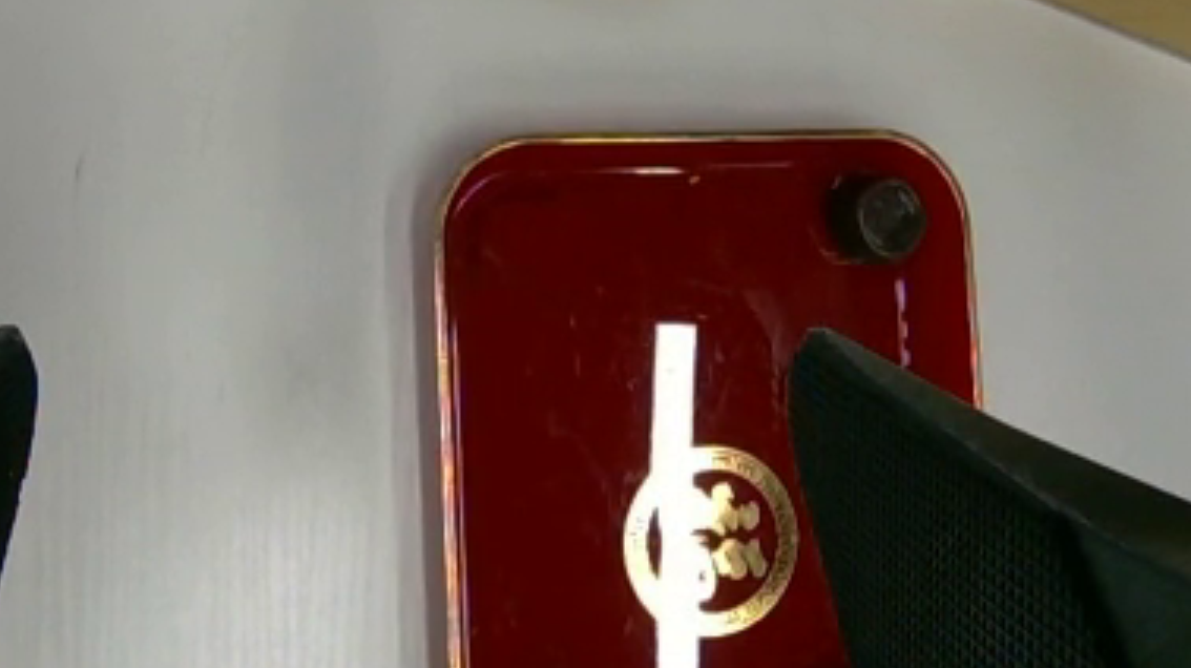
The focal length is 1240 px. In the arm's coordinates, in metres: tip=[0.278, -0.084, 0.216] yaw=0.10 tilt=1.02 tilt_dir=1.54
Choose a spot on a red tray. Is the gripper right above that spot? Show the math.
Red tray: at (578, 244)
Going straight down, the gripper lands at: (264, 380)
Gap right in the picture ≈ 0.091 m
Gap up in the picture ≈ 0.040 m
Picture right, in the arm's axes = (cos(yaw), sin(yaw)) = (cos(0.10), sin(0.10)) = (0.995, 0.100)
Picture up, in the arm's axes = (-sin(yaw), cos(yaw)) = (-0.100, 0.995)
Move = gap right · picture right + gap up · picture up = 0.091 · (0.995, 0.100) + 0.040 · (-0.100, 0.995) = (0.087, 0.049) m
Target = tip + move = (0.278, -0.084) + (0.087, 0.049) = (0.365, -0.035) m
Distance to move = √(0.087² + 0.049²) = 0.100 m
Lined up (within 0.02 m)? 0.100 ≥ 0.02, so no
